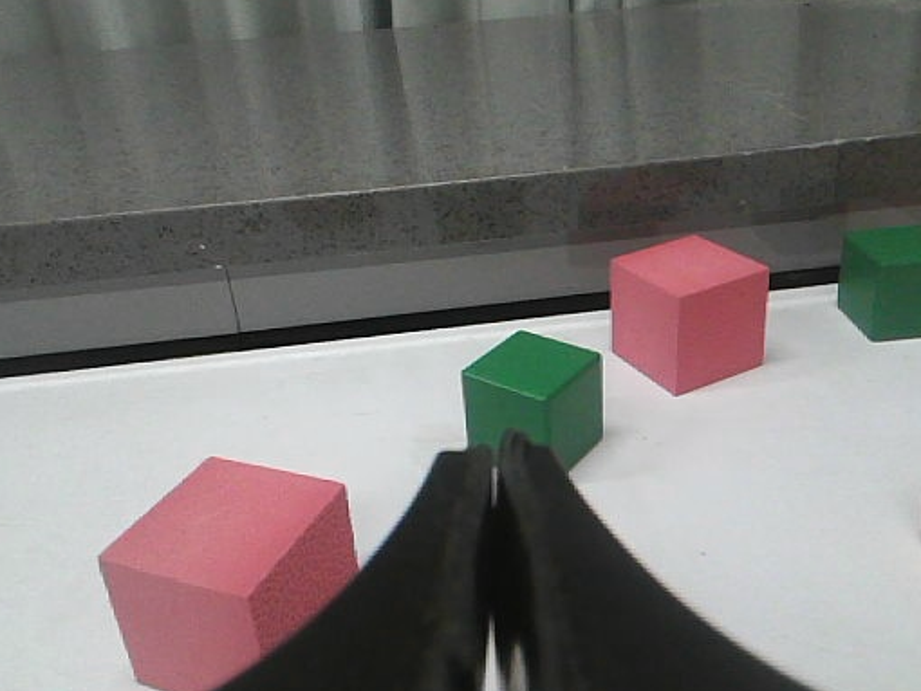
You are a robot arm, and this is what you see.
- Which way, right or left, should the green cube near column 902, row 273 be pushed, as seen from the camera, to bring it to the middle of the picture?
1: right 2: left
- 2
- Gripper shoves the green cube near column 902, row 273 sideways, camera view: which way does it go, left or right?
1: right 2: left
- 1
